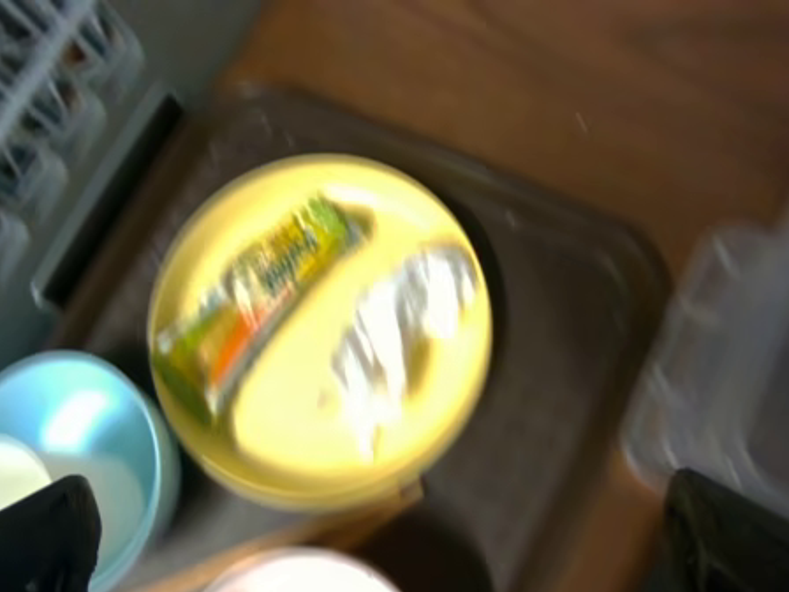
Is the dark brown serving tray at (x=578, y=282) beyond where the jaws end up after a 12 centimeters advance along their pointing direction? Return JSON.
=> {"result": true}
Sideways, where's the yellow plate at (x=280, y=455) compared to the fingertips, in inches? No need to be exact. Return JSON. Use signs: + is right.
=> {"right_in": -2}
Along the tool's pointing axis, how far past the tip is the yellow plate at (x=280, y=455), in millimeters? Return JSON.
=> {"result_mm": 176}
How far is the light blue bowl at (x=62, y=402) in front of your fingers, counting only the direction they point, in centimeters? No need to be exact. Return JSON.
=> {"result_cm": 20}
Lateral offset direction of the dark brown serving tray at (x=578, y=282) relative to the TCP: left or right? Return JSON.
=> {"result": "right"}
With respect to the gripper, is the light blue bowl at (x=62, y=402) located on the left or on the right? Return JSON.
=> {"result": "left"}
